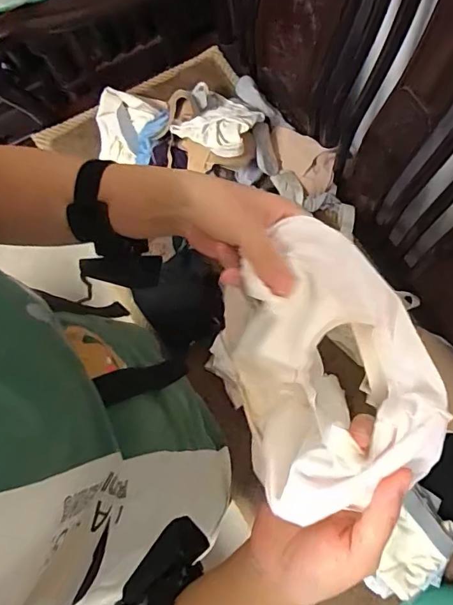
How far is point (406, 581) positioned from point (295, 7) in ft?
3.39

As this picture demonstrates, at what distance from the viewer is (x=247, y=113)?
992 millimetres

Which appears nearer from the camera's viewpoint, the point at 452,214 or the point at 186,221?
the point at 186,221

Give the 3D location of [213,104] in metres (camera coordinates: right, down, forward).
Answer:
(-0.023, -0.441, 1.016)

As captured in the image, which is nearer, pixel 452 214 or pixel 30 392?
pixel 30 392

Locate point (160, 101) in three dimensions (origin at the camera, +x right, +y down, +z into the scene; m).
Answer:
(-0.150, -0.492, 1.130)

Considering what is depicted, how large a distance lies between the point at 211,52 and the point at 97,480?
3.579 feet

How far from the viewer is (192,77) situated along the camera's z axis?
114.9 centimetres

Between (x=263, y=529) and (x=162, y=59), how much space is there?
1121 millimetres

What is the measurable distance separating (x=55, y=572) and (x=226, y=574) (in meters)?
0.15

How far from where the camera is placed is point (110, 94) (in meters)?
1.09

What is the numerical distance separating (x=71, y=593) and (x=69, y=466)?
5.99 inches

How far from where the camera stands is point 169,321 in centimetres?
97.0

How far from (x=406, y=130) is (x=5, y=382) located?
670 mm

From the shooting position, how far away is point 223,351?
37.67 inches

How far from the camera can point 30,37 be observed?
105.6 cm

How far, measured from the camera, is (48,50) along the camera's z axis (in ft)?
3.59

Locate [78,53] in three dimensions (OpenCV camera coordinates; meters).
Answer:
(-0.327, -0.573, 1.084)

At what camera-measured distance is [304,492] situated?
27.4 centimetres

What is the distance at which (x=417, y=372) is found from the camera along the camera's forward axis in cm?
30.0
